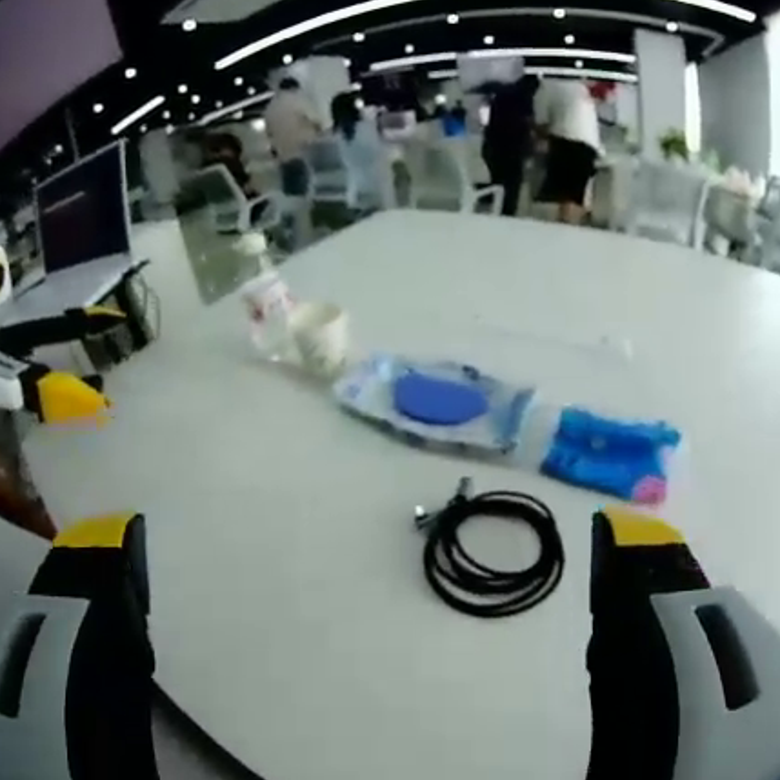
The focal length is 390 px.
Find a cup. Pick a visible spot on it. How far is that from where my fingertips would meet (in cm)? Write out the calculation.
Where the fingertips would meet: at (397, 508), depth ≈ 12.8 cm
Cup: at (319, 326), depth ≈ 48.3 cm
Ahead = object depth - fingertip depth = 48.3 - 12.8 = 35.5 cm
Right of the fingertips ≈ -7.0 cm
Down from the fingertips ≈ -8.7 cm
Straight-line distance = √(ahead² + right² + down²) = √(35.5² + (-7.0)² + (-8.7)²) = 37.2 cm
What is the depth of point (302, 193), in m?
3.068
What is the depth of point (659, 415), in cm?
33.5
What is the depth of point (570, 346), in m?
0.468
